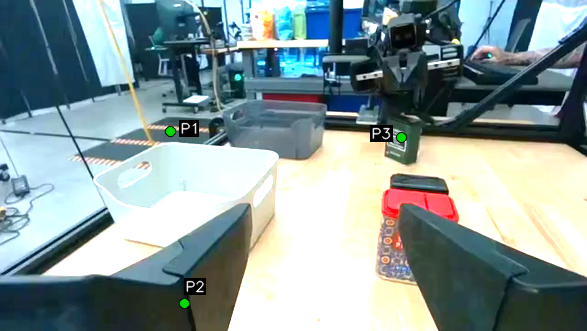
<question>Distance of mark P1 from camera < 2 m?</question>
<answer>no</answer>
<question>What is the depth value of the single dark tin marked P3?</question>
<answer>Roughly 0.53 m from the viewpoint.</answer>
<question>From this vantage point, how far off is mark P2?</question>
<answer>The depth is 0.06 m.</answer>
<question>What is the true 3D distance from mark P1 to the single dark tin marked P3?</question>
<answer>I'd say 3.69 m.</answer>
